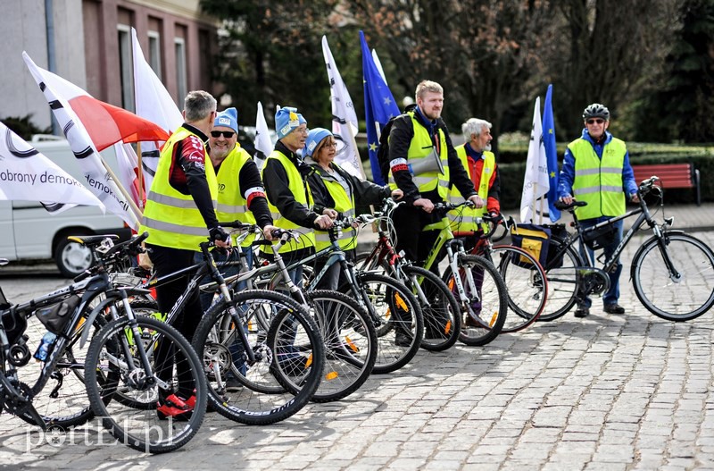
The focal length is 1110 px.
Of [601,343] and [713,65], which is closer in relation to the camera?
[601,343]

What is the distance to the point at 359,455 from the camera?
5.60 m

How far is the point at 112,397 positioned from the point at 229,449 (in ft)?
2.33

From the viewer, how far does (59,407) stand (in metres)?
6.41

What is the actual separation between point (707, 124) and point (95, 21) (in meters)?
19.5

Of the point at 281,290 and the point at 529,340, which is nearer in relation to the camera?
the point at 281,290

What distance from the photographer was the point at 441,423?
6234 millimetres

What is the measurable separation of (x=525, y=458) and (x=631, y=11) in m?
22.1

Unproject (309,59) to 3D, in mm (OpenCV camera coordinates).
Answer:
(-1355, -4991, 31375)

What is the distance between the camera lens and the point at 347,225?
7668 mm

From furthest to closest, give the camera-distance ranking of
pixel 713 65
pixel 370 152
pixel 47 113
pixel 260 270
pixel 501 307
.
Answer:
1. pixel 713 65
2. pixel 47 113
3. pixel 370 152
4. pixel 501 307
5. pixel 260 270

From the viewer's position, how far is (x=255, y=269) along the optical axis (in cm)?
697

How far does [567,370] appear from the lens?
302 inches

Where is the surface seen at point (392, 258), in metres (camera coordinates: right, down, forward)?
(0.27, 0.18, 8.41)

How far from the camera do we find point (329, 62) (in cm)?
1109

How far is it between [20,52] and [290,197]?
16.8 meters

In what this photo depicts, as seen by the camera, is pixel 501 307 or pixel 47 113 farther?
pixel 47 113

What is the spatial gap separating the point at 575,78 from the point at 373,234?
419 inches

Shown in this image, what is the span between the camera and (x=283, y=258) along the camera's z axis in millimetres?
7926

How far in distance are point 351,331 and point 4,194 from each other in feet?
8.16

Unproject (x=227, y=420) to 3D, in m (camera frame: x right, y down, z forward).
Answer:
(-0.78, 1.11, 6.62)

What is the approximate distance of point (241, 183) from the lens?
24.3ft

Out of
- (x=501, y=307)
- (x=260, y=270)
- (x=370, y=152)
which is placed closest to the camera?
(x=260, y=270)
